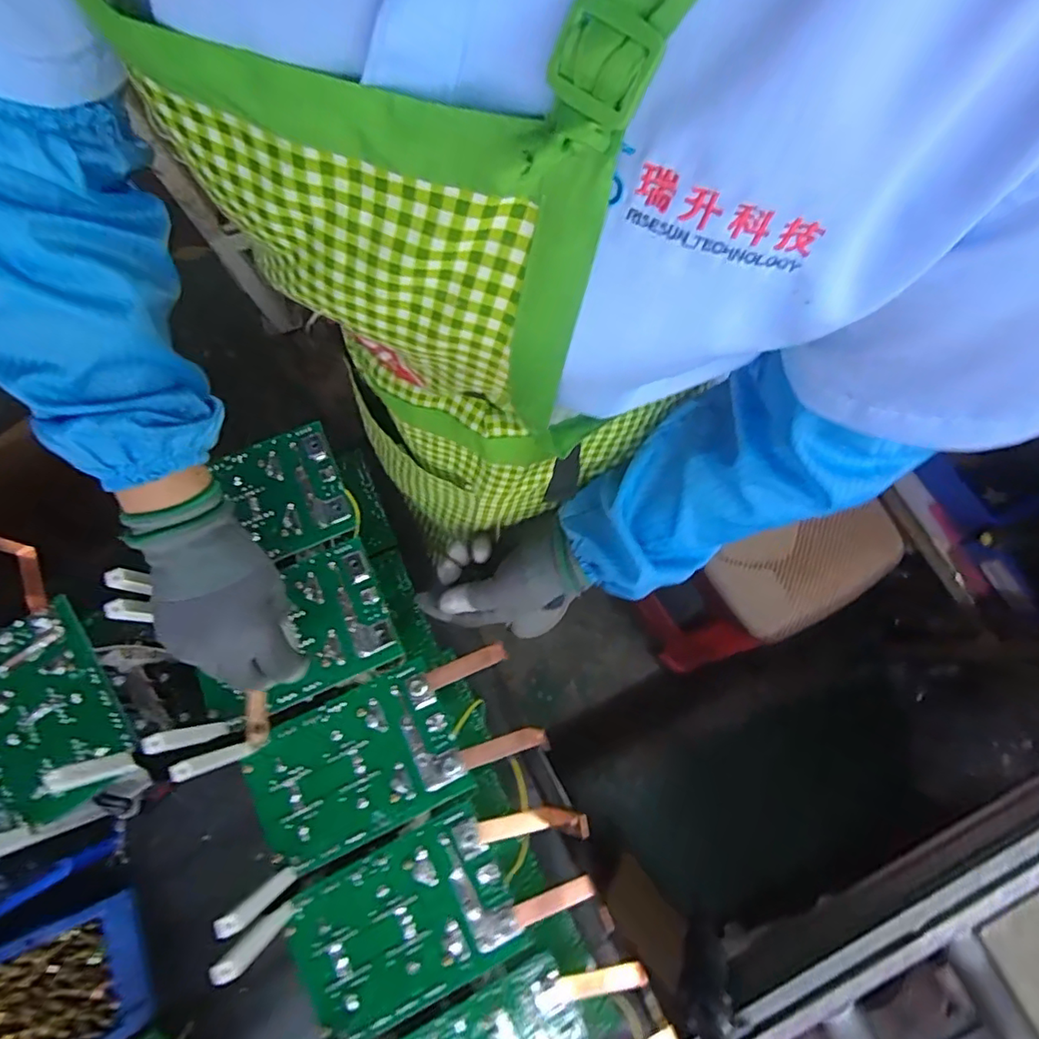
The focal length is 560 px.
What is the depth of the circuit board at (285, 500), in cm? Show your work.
Endpoints: (265, 440), (311, 549)
Real size ~ 10.9 cm
Size in the image = sqrt((311 - 265)**2 + (549 - 440)**2) = 118 px
Depth = focal length * real size / size in the image = 560 * 10.9 / 118 = 51.7 cm
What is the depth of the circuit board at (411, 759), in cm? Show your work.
Endpoints: (246, 781), (503, 652)
Real size ~ 23.3 cm
Size in the image = sqrt((503 - 246)**2 + (781 - 652)**2) = 288 px
Depth = focal length * real size / size in the image = 560 * 23.3 / 288 = 45.3 cm
